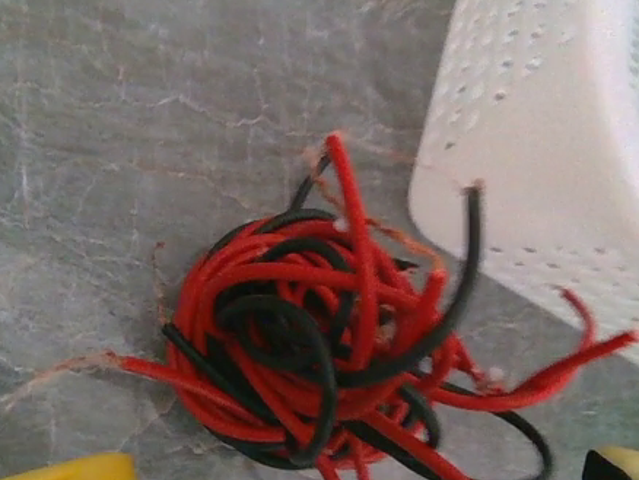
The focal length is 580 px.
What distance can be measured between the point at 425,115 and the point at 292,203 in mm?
75

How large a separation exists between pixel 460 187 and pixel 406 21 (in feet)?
0.308

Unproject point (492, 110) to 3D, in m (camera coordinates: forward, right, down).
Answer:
(0.155, 0.047, -0.035)

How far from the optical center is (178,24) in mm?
179

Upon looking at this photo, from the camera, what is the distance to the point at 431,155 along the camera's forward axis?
0.190 m

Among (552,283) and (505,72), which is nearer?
(505,72)

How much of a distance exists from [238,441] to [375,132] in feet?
0.391

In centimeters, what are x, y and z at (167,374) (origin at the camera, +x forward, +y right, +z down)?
(13.3, -3.5, 3.1)

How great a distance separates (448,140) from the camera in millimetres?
180

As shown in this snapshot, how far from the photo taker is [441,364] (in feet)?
0.398

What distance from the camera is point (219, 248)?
6.29 inches

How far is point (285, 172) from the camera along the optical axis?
0.186 meters

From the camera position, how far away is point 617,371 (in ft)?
0.849

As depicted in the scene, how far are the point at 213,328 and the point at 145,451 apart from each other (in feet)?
0.132

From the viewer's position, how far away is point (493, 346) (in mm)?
219

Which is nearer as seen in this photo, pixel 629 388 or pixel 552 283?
pixel 552 283

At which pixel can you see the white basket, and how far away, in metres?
[575,178], 0.122 metres

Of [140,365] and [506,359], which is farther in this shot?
[506,359]
